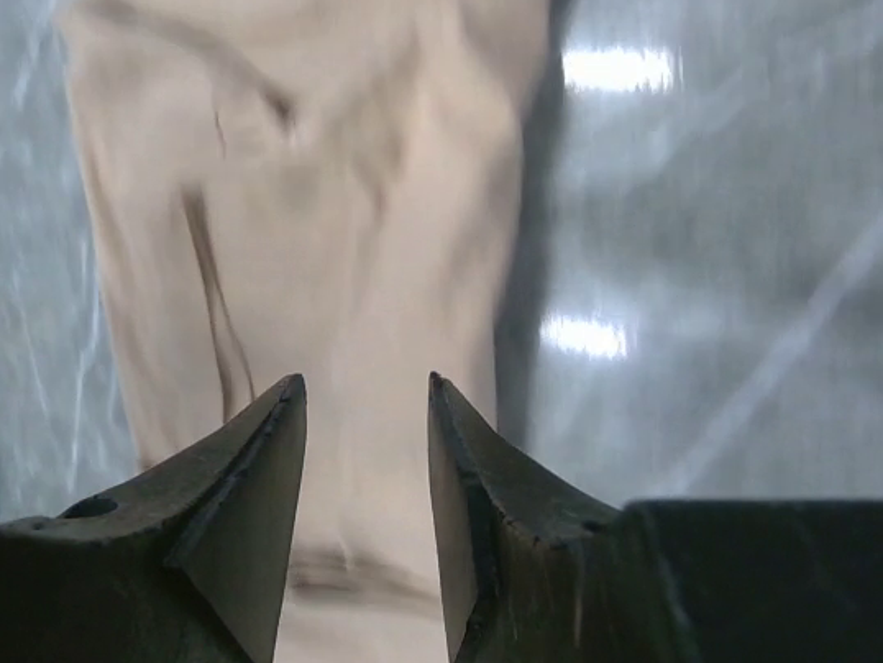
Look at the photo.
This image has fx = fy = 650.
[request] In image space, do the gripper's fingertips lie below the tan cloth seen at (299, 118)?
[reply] Yes.
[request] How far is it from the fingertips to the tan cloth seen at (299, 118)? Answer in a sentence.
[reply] The tan cloth is 140mm away.
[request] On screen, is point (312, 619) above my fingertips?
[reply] No.
